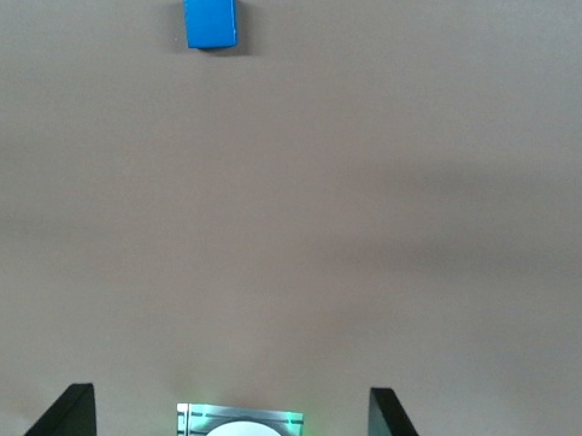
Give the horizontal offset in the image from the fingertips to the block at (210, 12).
1.8 inches left
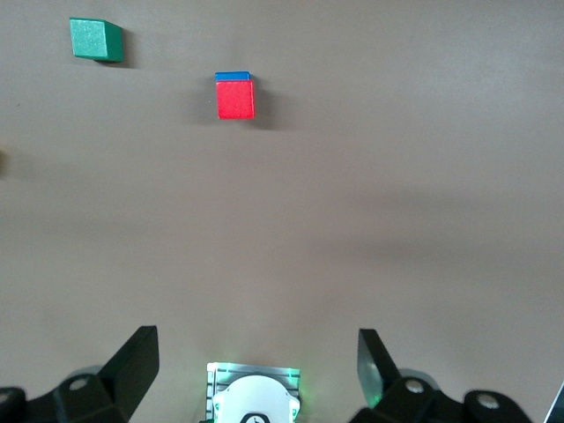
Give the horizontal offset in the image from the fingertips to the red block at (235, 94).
2.1 inches left
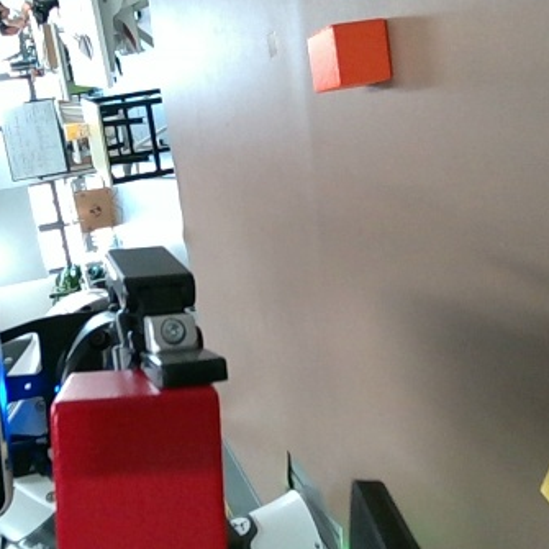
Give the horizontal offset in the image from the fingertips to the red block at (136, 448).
0.5 inches left
